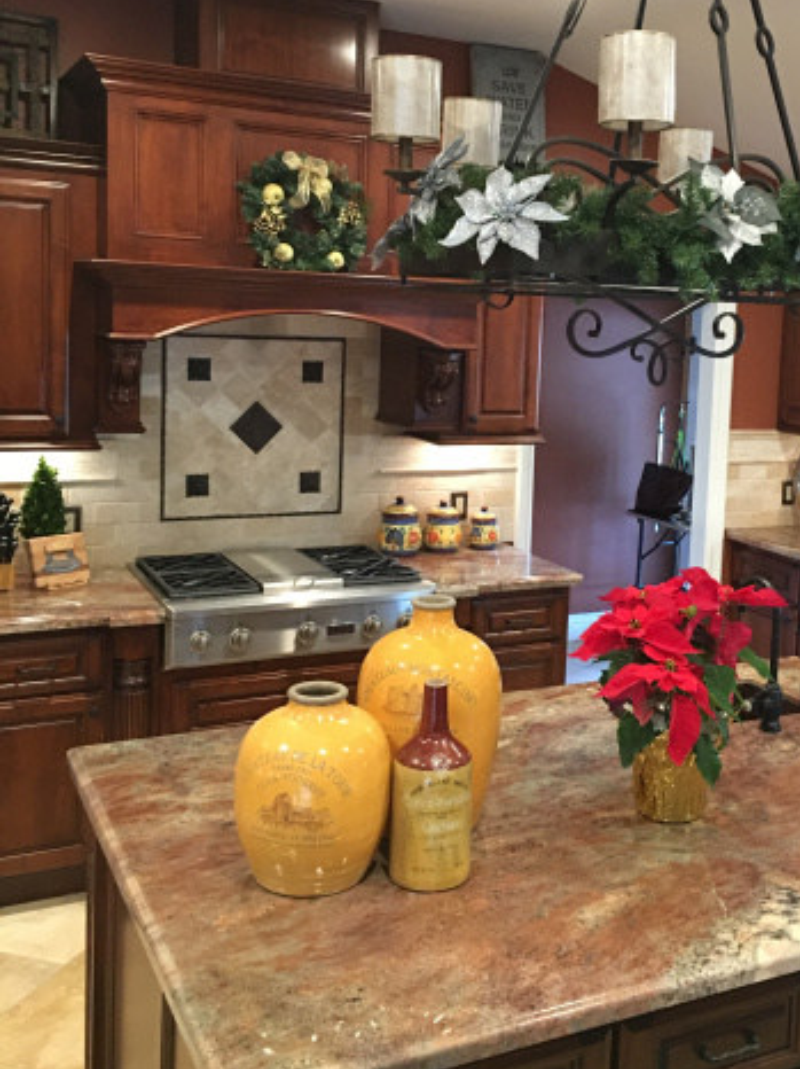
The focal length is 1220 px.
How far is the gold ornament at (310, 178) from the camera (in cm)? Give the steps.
Opposite edges: (294, 152), (294, 209)
Real span ≈ 18.4 cm
Apparent span = 209 − 152 = 57 px
Distance from the camera = focal length × real span / apparent span = 1220 × 18.4 / 57 = 393.8 cm
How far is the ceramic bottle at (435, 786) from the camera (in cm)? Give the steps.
Opposite edges: (438, 680), (428, 892)
Real span ≈ 33.9 cm
Apparent span = √((438 − 428)² + (892 − 680)²) = 212 px
Distance from the camera = focal length × real span / apparent span = 1220 × 33.9 / 212 = 195.1 cm
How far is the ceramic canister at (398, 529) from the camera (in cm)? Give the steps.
Opposite edges: (401, 495), (401, 555)
Real span ≈ 22.6 cm
Apparent span = 555 − 495 = 60 px
Distance from the camera = focal length × real span / apparent span = 1220 × 22.6 / 60 = 459.5 cm
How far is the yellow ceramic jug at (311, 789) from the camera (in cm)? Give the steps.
Opposite edges: (311, 681), (311, 899)
Real span ≈ 33.9 cm
Apparent span = 899 − 681 = 218 px
Distance from the camera = focal length × real span / apparent span = 1220 × 33.9 / 218 = 189.7 cm
